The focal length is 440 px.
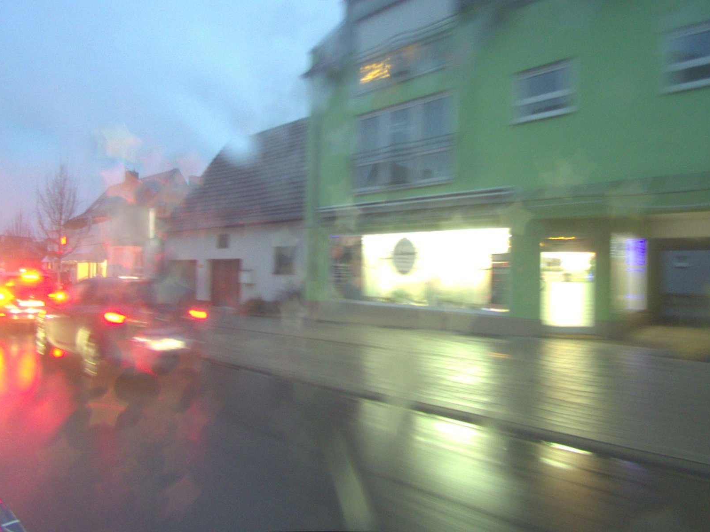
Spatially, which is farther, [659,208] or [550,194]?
[550,194]

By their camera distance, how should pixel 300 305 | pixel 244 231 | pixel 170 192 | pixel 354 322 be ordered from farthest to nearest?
pixel 170 192 > pixel 244 231 > pixel 300 305 > pixel 354 322

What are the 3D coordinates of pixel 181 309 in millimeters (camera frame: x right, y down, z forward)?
(-2717, 668, 6759)

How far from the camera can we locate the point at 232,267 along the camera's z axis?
1824cm

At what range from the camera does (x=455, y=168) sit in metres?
10.5

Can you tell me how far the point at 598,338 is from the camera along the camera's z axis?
9.43 m

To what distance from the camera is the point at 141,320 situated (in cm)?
611

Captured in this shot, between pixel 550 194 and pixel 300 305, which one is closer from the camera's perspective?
pixel 550 194

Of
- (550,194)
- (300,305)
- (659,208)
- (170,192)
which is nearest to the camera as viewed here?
(659,208)

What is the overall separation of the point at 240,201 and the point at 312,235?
677 centimetres

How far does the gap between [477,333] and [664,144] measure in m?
4.82

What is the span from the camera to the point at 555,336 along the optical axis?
9.40m

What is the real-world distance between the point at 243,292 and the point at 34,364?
24.3 ft

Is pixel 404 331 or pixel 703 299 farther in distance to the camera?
pixel 703 299

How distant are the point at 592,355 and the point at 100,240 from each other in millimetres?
28659

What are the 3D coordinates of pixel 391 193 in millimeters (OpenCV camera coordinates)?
(916, -1836, 11564)

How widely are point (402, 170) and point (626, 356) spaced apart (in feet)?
21.4

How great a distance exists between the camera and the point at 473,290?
10780 mm

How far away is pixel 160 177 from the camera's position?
158ft

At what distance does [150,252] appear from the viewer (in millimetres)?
21355

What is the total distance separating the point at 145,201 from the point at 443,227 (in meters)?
42.5

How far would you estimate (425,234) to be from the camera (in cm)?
1120

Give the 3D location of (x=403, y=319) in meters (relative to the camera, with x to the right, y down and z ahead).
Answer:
(1.21, 1.33, 11.32)
